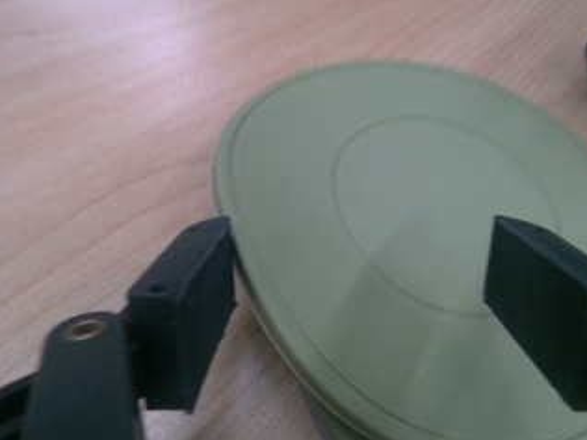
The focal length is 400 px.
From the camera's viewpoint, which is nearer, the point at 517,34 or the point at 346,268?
the point at 346,268

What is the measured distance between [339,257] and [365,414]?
36mm

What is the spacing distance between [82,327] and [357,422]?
0.060 metres

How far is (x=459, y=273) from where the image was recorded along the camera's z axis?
0.106 metres

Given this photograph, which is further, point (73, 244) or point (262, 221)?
point (73, 244)

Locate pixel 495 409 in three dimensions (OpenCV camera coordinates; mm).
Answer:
(44, 42, 86)

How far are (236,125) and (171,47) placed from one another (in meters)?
0.083

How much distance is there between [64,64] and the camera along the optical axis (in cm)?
17.4

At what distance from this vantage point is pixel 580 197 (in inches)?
5.43

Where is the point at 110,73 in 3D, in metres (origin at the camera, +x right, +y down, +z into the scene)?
(-0.077, -0.062, 0.175)

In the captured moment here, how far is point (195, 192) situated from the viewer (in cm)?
14.7

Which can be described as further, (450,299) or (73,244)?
(73,244)

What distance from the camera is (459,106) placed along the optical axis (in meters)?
0.163

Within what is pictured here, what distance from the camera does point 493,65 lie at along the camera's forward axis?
0.216m

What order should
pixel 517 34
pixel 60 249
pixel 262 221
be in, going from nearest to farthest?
pixel 262 221 → pixel 60 249 → pixel 517 34

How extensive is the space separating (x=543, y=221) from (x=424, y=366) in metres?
0.073

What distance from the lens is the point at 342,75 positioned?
0.539 ft

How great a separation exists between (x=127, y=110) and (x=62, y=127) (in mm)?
24

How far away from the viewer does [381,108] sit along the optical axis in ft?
0.511

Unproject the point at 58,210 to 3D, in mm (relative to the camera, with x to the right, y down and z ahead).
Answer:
(-77, -3, 137)

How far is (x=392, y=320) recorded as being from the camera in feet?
0.308

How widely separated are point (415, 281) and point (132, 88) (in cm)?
14.0

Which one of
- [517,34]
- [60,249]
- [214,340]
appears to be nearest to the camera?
[214,340]
